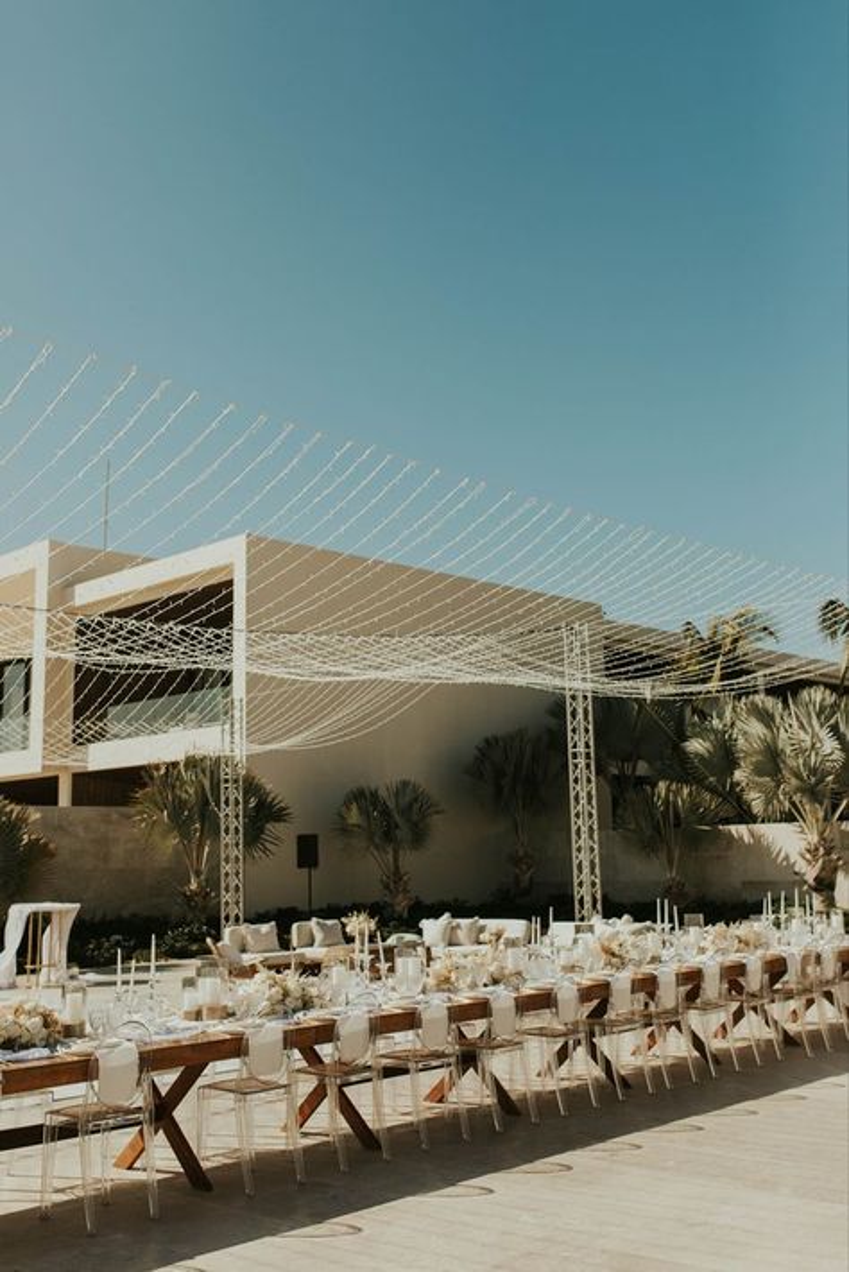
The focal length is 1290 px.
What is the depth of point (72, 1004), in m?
5.523
